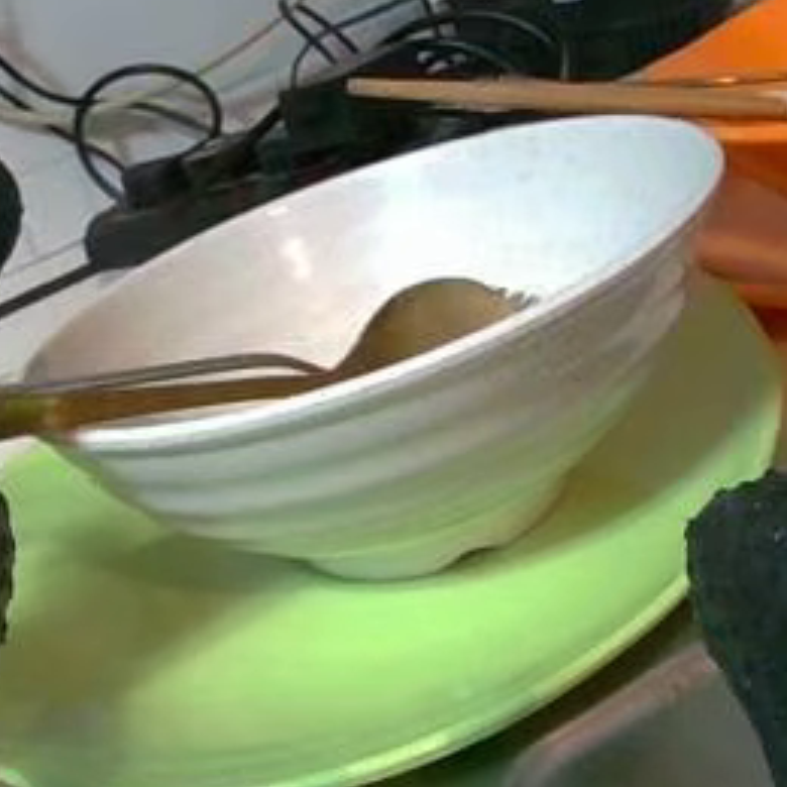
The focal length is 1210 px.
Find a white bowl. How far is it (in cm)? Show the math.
Location: (422, 461)
Opposite edges: (103, 484), (689, 254)
Apparent span = √((689 - 103)² + (484 - 254)²) = 630 px
Physical span ≈ 11.7 cm
Depth = focal length × physical span / apparent span = 1210 × 11.7 / 630 = 22.5 cm
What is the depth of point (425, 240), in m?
0.324
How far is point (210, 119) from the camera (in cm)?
78.6
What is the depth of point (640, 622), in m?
0.208
